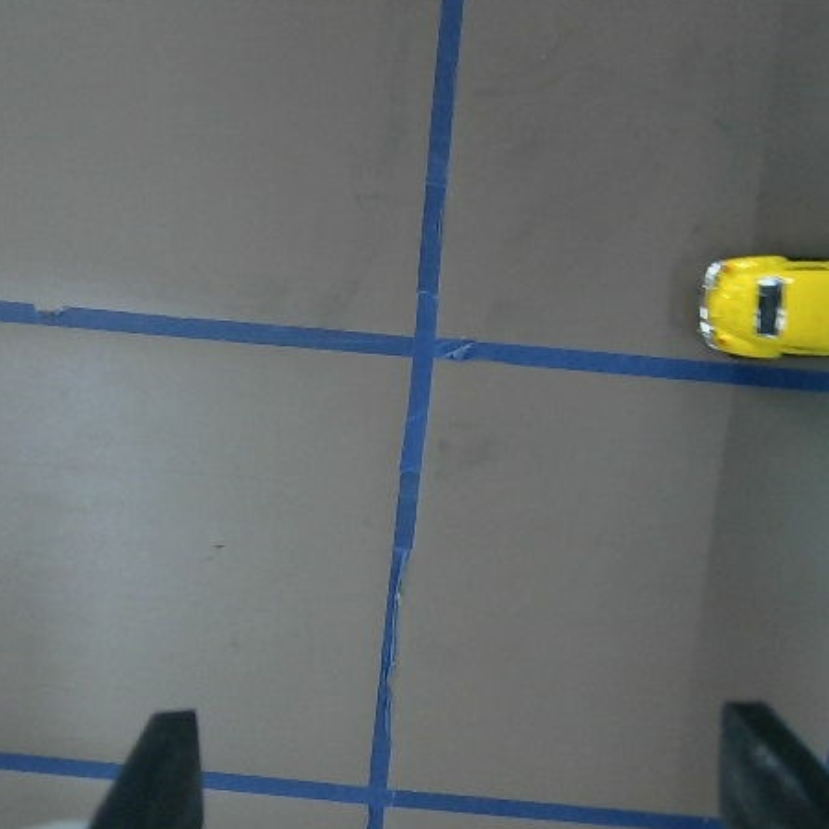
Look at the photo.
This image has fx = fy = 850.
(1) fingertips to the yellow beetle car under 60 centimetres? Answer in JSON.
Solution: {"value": true}
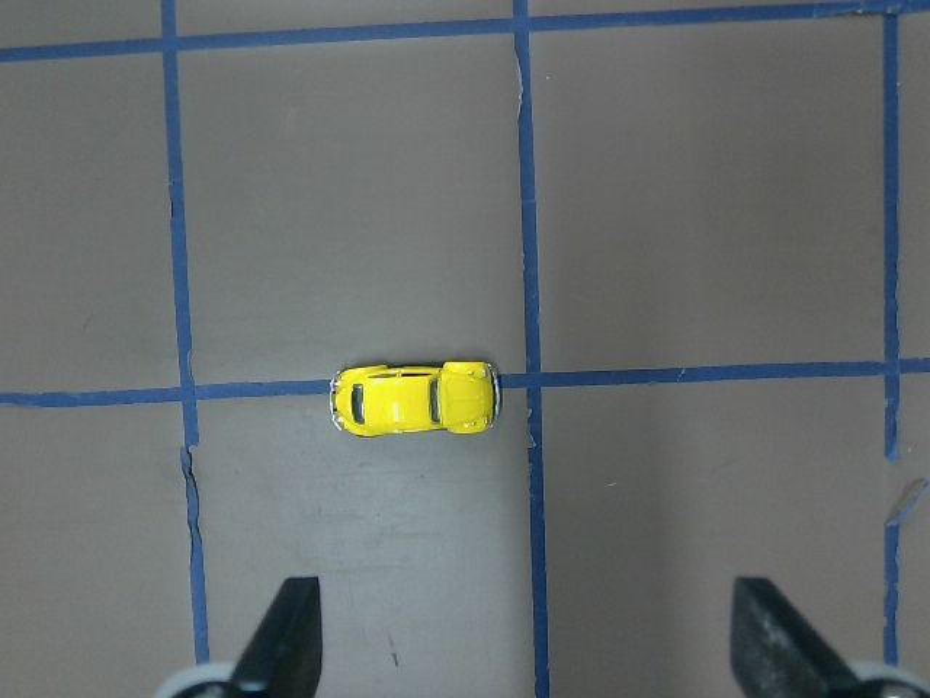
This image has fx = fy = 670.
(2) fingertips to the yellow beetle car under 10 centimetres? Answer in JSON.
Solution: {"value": false}
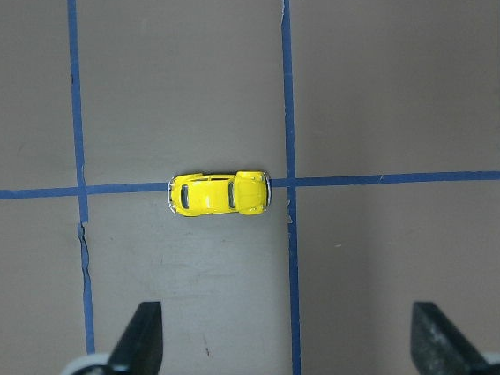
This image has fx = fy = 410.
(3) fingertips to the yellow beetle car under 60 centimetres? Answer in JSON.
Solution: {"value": true}
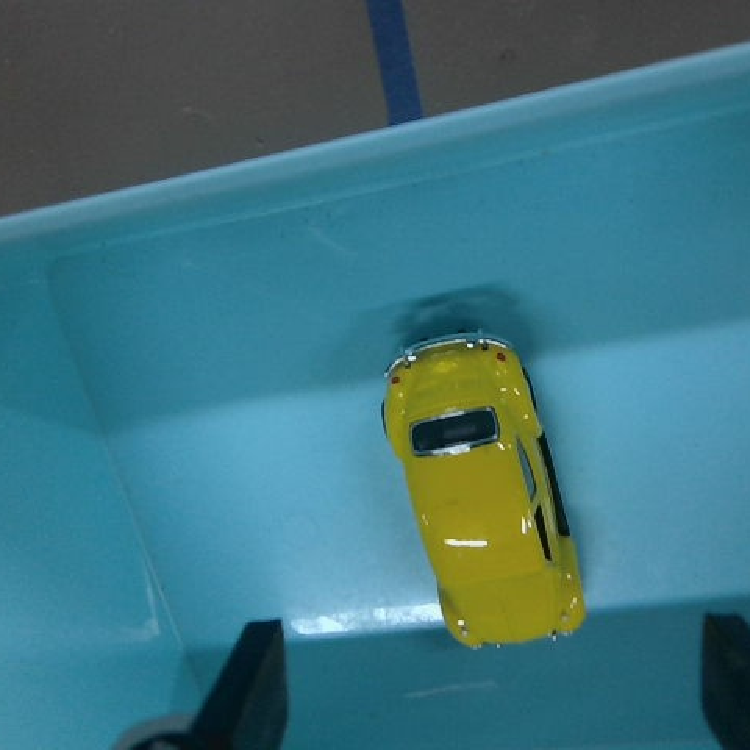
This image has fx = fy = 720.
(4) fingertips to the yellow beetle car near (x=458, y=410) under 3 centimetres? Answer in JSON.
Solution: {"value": false}
